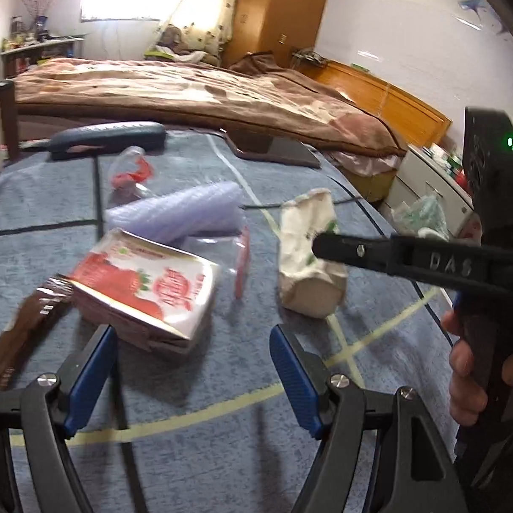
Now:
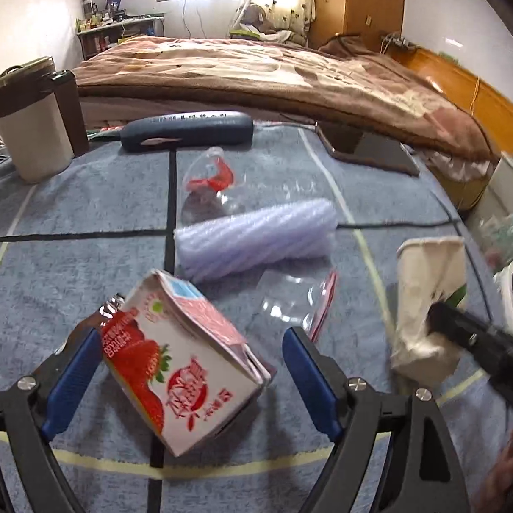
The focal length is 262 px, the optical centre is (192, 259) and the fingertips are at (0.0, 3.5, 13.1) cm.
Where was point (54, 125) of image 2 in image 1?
out of view
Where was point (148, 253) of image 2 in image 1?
[81, 238]
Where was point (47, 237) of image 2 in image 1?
out of view
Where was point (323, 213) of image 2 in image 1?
[231, 190]
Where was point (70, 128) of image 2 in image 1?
[6, 134]
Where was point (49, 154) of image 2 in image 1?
out of view
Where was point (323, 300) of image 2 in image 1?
[241, 261]
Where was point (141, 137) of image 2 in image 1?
[67, 145]
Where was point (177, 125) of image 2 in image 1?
[99, 134]
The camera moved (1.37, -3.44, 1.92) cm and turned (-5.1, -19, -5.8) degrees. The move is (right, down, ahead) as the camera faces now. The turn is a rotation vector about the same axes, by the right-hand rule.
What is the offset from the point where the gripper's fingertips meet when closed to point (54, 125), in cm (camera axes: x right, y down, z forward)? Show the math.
Same point in image 1: out of view, so can't triangulate
Estimated depth ≈ 20.4 cm
Right of the camera ≈ -13.5 cm
Down from the camera ≈ -13.1 cm
From the fingertips = (right, down, depth) − fingertips = (-13.5, -13.1, 20.4) − (0.0, 3.5, 13.1) = (-13.5, -16.6, 7.3) cm
If I closed now, would that point be between the fingertips? no
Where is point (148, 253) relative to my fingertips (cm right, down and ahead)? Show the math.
Same point in image 1: (81, 238)
Lens distortion: small
Without the rotation = (81, 238) rotated by (5.1, 19, 5.8) degrees = (177, 210)
Disparity in y = 210 − 253 = -43 px
Pixels from centre = 210 − 259 = -49 px
Depth = (focal length × move down − pixels from centre × move ahead) ÷ disparity = (262 × (-3.44) − (-49) × 1.92) ÷ (-43) = (-901.28 − (-94.08)) ÷ (-43) = -807.2 ÷ (-43) = 18.8 cm
Right of the camera = (x − centre x) × depth ÷ focal length = (148 − 192) × 18.8 ÷ 262 = -3.2 cm
Down from the camera = (y − centre y) × depth ÷ focal length = (253 − 259) × 18.8 ÷ 262 = -0.4 cm
From the fingertips = (right, down, depth) − fingertips = (-3.2, -0.4, 18.8) − (0.0, 3.5, 13.1) = (-3.2, -3.9, 5.7) cm
If I closed now, would that point be between the fingertips? no
